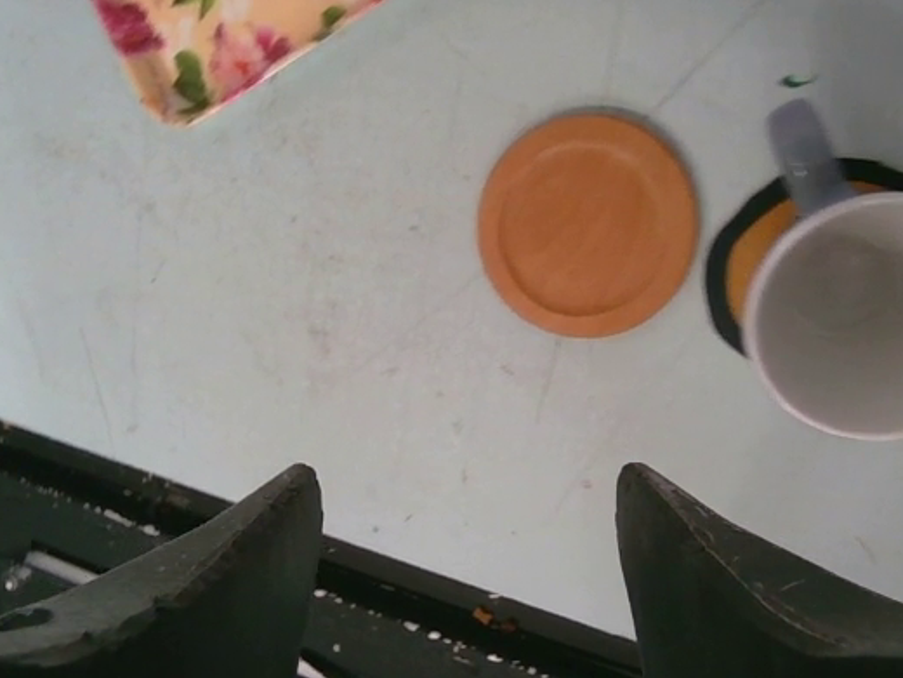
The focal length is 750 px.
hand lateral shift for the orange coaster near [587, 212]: Right 4.9 centimetres
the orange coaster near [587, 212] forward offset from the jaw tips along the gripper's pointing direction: 16.6 centimetres
